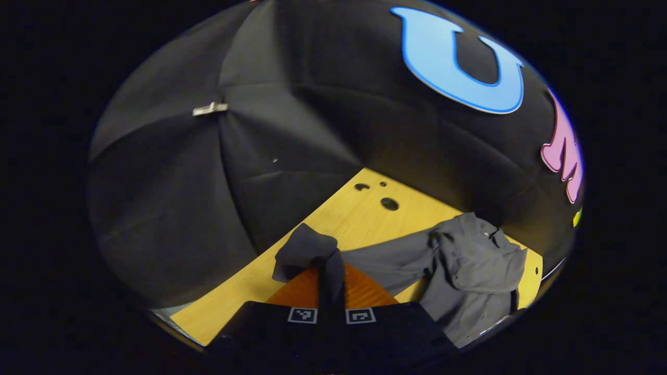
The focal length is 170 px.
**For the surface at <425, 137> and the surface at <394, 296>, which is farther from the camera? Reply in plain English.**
It would be the surface at <425, 137>.

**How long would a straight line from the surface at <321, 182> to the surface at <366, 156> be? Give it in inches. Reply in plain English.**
approx 7.6 in

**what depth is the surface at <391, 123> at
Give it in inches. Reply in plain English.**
Depth: 14.8 in.

